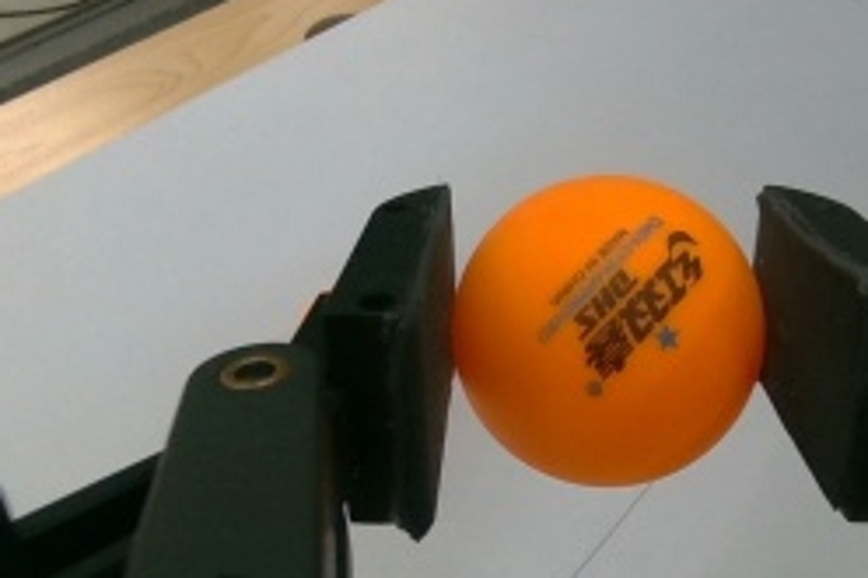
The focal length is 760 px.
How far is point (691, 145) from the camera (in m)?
0.38
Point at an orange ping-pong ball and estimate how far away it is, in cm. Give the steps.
Position in the image: (610, 299)
Endpoints: (607, 176), (607, 485)
Span in pixels = 485 − 176 = 309 px
True span ≈ 4.4 cm
Distance = focal length × true span ÷ span in pixels = 760 × 4.4 ÷ 309 = 10.8 cm
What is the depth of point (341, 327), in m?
0.08
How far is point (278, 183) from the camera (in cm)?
35.0
